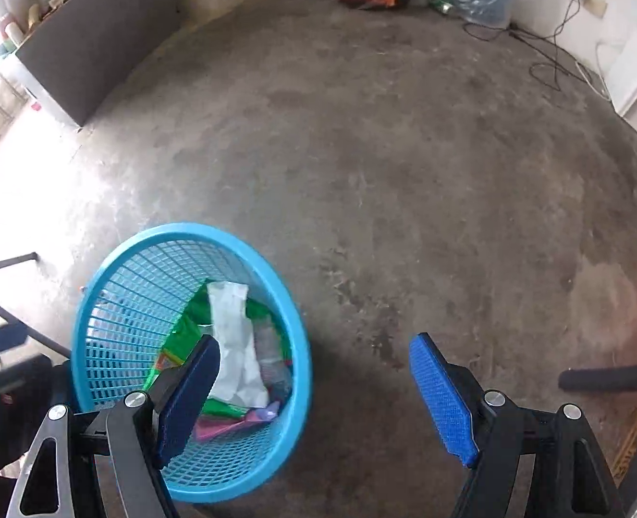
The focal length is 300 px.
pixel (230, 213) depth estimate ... 560 mm
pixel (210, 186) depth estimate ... 585 mm
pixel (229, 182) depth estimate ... 582 mm
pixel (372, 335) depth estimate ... 469 mm
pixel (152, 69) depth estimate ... 778 mm
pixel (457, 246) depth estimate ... 495 mm
